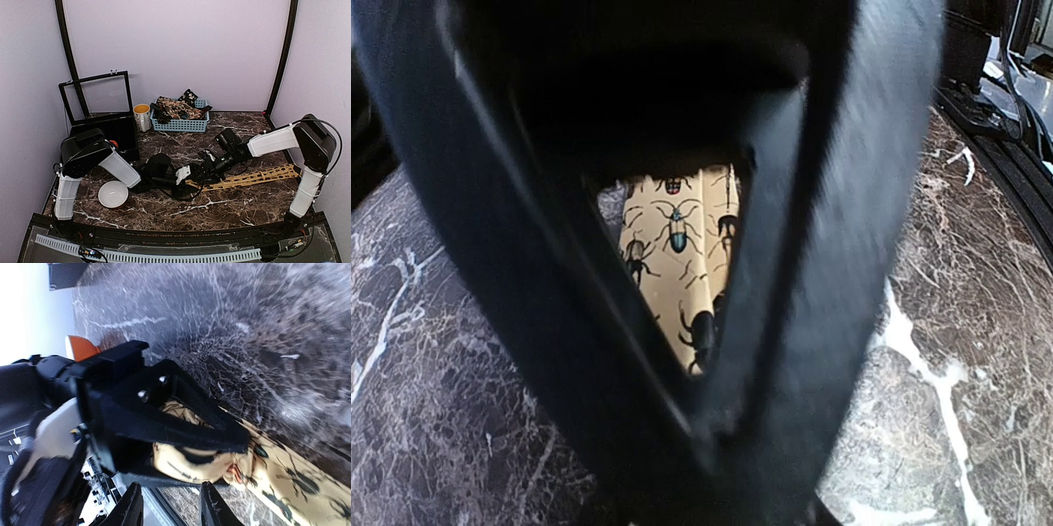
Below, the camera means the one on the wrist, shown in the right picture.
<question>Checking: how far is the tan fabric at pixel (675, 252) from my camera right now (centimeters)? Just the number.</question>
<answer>13.9</answer>
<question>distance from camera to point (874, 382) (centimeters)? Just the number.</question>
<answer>11.3</answer>
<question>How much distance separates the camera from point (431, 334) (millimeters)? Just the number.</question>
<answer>130</answer>
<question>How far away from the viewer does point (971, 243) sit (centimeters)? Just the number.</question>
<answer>15.2</answer>
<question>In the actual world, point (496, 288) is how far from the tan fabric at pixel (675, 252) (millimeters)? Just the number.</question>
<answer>113</answer>
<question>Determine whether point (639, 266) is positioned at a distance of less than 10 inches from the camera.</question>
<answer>yes</answer>
